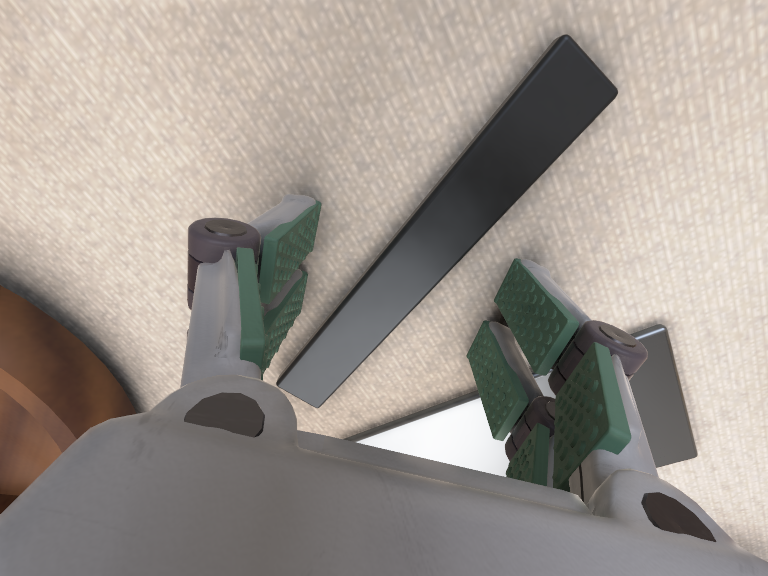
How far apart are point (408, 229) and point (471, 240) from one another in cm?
2.3

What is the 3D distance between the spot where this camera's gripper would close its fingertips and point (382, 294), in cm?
0.9

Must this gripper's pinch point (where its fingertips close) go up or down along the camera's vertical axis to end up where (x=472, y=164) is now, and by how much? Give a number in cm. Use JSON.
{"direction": "up", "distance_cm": 4.5}

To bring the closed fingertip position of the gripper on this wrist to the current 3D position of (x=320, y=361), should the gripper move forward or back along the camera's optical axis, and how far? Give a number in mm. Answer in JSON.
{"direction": "forward", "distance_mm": 22}

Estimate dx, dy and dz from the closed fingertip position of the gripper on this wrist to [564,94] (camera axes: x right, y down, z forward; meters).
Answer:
(0.047, -0.063, -0.028)

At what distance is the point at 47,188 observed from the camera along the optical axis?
0.13 metres

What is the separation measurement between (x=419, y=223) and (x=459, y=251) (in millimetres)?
18

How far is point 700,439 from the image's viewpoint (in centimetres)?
17.2

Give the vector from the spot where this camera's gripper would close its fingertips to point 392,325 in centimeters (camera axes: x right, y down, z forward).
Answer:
(-0.3, 1.1, 1.1)

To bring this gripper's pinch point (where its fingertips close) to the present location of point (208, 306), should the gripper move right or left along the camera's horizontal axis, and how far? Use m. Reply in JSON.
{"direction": "left", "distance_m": 0.039}

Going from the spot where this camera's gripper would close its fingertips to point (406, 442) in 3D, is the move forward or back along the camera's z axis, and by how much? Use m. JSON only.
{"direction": "forward", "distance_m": 0.047}

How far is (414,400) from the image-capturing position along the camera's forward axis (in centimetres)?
16.9

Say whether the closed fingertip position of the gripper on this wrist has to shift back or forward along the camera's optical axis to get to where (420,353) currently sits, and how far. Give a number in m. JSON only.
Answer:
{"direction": "forward", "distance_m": 0.027}

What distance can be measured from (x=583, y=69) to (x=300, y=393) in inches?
6.37

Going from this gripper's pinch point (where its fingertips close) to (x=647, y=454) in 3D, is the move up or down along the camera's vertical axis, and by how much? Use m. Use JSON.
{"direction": "down", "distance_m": 0.025}

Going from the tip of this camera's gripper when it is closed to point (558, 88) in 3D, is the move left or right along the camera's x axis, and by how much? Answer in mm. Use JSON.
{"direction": "right", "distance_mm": 45}

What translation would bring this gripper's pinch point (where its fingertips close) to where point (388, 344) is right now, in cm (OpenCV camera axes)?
(-0.5, 2.1, 2.6)

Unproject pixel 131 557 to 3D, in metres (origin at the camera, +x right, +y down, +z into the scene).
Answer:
(-0.018, 0.019, 0.024)

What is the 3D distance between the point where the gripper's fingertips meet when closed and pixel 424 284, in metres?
0.01

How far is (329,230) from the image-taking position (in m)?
0.13
